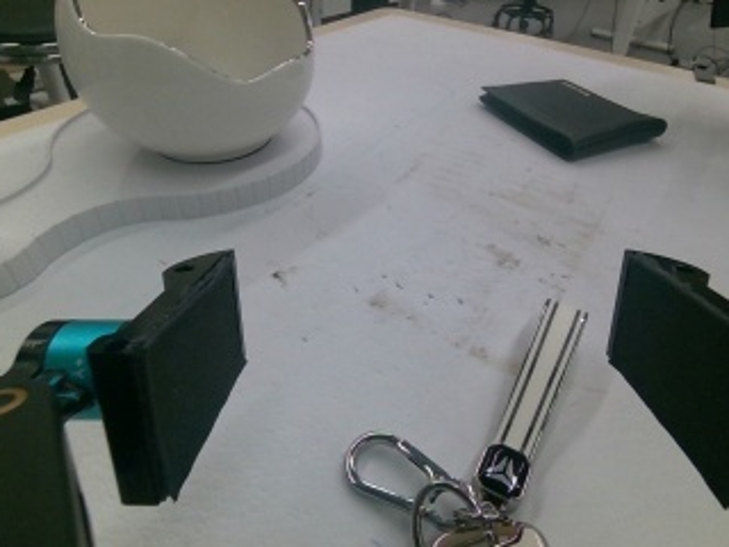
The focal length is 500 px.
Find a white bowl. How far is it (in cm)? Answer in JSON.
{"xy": [190, 69], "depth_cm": 23.1}
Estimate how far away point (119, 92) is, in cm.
23.8
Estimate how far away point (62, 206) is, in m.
0.251
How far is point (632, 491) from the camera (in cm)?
16.6
